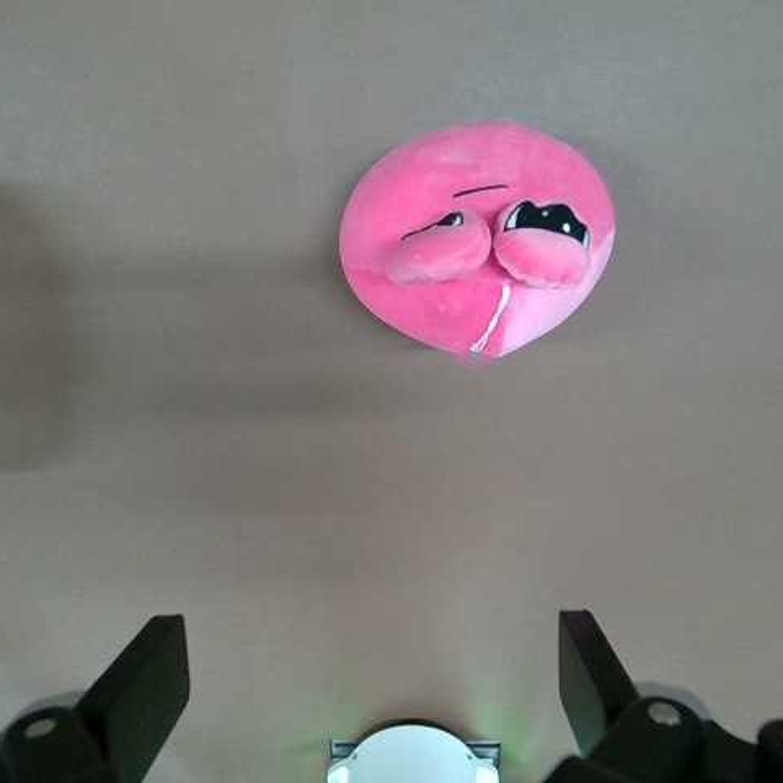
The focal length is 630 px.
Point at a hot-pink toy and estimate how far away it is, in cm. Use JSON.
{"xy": [478, 232], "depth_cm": 33.7}
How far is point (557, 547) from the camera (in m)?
0.61
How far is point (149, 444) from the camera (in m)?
0.57
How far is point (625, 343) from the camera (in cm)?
53.8
